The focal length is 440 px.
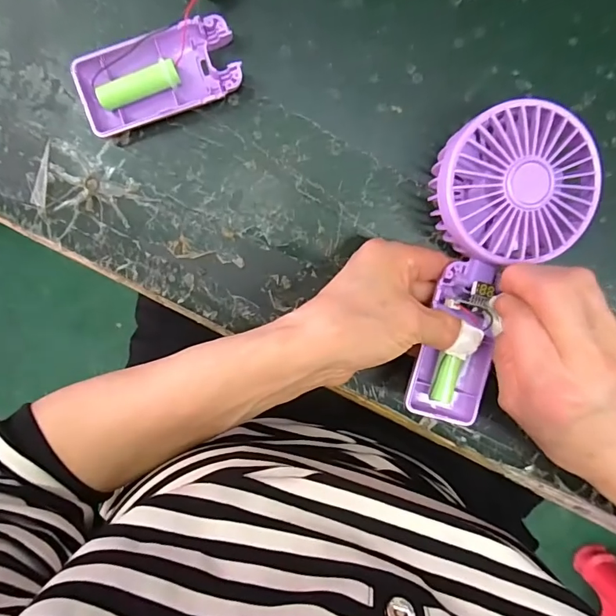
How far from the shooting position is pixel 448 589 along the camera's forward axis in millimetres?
205

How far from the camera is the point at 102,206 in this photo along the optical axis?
27.4 centimetres

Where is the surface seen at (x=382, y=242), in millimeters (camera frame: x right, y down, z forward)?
(41, -36, 246)

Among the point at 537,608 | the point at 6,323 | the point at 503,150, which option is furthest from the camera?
the point at 6,323

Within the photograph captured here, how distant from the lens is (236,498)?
0.201 meters

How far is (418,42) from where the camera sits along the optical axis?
27.0 centimetres

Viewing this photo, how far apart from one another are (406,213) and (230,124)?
0.406ft

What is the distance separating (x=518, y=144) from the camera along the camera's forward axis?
0.238 meters

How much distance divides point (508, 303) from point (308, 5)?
0.690 ft

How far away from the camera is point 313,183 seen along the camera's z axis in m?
0.279

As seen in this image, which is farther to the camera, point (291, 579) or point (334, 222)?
point (334, 222)

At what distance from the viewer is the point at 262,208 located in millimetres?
281

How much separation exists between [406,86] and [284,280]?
14.1 centimetres

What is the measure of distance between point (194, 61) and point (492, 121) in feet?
0.560

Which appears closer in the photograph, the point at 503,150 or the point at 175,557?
the point at 175,557

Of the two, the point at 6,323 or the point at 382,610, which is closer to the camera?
the point at 382,610

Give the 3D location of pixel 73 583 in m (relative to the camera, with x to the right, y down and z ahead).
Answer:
(-0.084, 0.099, 0.154)

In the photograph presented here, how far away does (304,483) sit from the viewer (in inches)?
8.33

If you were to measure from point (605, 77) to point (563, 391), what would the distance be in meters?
0.204

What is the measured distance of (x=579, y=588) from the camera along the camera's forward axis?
1174 mm

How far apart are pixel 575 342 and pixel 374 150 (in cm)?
15.7

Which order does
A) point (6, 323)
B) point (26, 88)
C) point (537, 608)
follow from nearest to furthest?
point (537, 608) < point (26, 88) < point (6, 323)

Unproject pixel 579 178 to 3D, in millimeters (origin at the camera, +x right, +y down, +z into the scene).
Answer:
(154, -74, 259)
